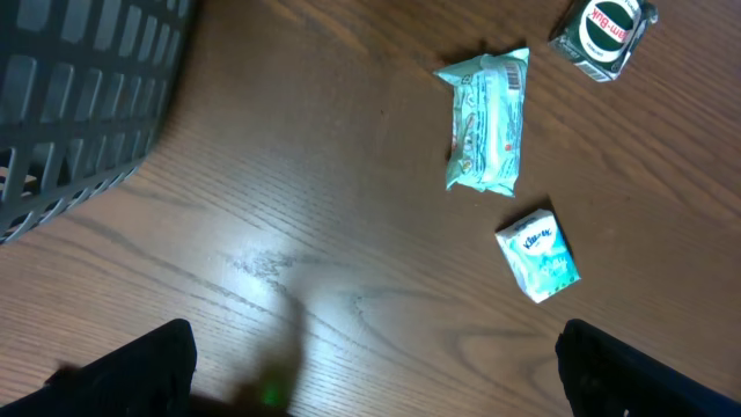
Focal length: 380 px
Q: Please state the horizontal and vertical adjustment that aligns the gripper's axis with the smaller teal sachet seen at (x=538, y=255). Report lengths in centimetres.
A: right: 15.0, down: 11.5
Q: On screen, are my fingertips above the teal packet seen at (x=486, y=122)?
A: no
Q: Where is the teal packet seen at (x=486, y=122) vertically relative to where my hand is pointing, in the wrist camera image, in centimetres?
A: up: 0.1
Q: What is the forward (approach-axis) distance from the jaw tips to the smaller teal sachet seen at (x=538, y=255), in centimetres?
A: 21.7
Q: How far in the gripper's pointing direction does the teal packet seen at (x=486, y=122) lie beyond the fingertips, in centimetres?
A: 23.7
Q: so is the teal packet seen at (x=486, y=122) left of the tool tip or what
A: no
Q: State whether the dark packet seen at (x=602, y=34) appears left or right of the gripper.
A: right
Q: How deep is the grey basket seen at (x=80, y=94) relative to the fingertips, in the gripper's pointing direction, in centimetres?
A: 10.9
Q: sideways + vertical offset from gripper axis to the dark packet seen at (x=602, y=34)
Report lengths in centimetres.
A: right: 18.9, up: 6.7
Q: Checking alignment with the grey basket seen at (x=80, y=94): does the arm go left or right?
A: left
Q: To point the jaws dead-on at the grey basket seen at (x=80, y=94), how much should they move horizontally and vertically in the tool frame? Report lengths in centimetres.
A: left: 13.7, up: 4.4
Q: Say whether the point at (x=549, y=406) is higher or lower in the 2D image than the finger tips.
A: lower
